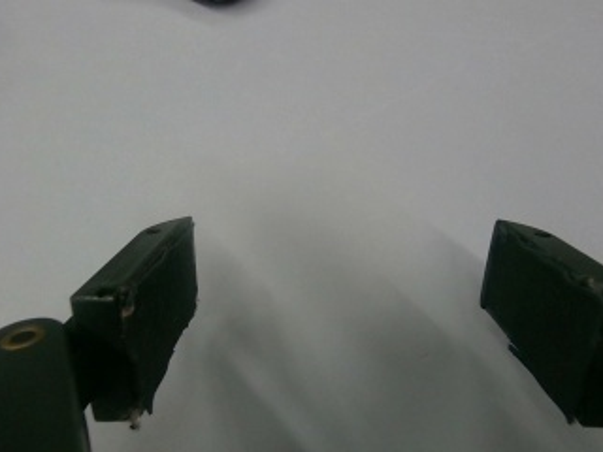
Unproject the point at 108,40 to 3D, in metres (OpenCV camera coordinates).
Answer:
(-0.091, -0.088, 0.192)

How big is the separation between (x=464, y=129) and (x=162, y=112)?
121 mm

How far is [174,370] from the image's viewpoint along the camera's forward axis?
0.107 meters

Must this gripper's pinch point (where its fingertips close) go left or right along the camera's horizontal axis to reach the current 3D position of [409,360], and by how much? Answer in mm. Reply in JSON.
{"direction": "right", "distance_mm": 21}

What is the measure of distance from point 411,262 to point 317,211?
3.5 centimetres

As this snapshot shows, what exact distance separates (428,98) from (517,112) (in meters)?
0.037

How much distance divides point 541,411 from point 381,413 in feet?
0.136

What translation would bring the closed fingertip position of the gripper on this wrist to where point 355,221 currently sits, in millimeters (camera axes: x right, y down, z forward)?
(10, -8, 24)

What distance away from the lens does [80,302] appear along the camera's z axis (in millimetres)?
62

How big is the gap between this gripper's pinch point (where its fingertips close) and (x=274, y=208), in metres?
0.034

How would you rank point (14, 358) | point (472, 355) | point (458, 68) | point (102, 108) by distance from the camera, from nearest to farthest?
point (14, 358)
point (472, 355)
point (102, 108)
point (458, 68)

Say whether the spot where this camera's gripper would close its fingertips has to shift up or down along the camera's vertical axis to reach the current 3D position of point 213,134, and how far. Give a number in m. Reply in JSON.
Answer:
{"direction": "up", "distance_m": 0.041}

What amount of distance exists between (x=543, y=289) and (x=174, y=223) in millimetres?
75

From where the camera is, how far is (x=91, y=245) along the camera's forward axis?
0.419 feet

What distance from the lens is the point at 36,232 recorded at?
0.427 ft

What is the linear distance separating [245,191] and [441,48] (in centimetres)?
12.7

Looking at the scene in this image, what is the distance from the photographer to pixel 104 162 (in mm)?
147

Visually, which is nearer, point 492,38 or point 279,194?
point 279,194

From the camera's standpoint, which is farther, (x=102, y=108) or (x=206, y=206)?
(x=102, y=108)

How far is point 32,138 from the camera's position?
0.505 feet

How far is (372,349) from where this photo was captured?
0.112 m

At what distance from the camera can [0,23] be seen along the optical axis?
199mm

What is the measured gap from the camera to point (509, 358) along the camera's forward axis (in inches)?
4.40

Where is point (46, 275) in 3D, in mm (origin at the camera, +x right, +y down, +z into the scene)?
(-76, 15, 122)

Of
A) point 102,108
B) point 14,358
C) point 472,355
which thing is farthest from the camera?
point 102,108

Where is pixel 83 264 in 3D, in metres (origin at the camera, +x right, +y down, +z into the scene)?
(-0.066, 0.012, 0.124)

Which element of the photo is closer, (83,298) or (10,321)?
(83,298)
